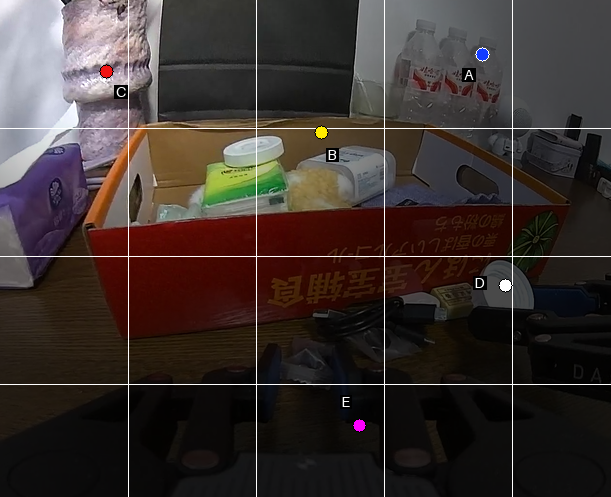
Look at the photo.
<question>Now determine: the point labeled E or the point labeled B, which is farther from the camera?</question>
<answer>The more distant is the point labeled B.</answer>
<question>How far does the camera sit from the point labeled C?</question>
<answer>37.4 centimeters.</answer>
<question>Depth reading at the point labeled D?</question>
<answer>Estimated at 19.1 centimeters.</answer>
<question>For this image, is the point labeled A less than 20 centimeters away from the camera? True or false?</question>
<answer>False</answer>
